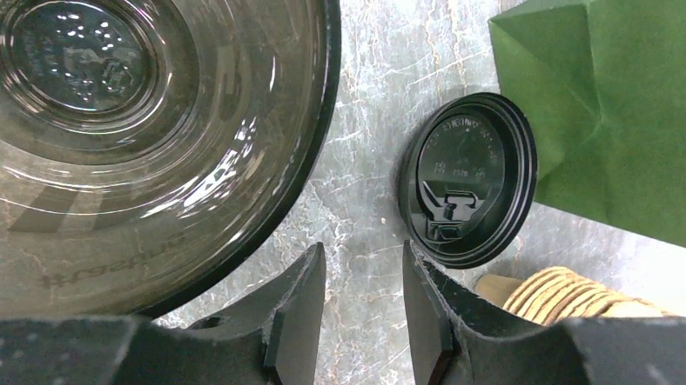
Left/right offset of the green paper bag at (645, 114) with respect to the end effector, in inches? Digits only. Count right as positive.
+4.5
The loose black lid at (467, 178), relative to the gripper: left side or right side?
right
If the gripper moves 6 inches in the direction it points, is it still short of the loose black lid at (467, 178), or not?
no
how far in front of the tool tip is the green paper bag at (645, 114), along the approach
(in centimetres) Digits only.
4.4
